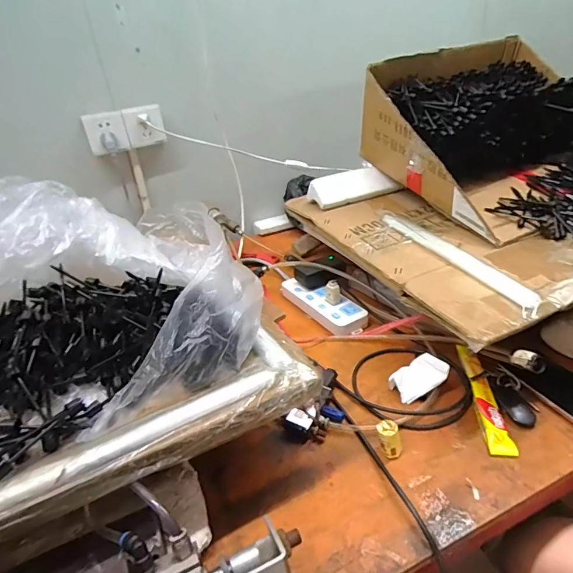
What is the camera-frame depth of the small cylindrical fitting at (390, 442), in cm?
49.6
